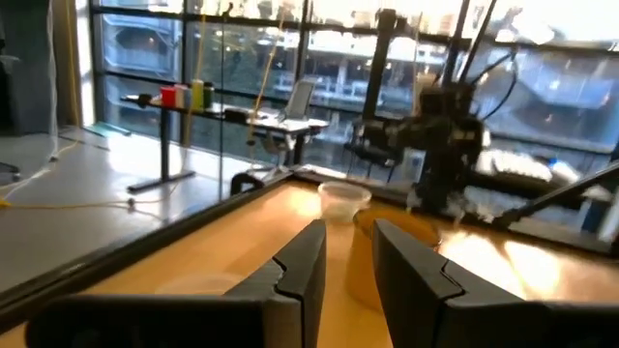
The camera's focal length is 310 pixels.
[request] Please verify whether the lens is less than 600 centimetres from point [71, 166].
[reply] Yes.
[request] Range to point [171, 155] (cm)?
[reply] It's about 353.7 centimetres away.
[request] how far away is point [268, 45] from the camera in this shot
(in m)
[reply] Roughly 3.355 metres.
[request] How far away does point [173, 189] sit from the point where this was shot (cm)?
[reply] I'd say 283.6 centimetres.
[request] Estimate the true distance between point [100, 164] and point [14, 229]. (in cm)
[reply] Close to 136.7 centimetres.
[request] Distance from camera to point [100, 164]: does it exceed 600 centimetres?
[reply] No.
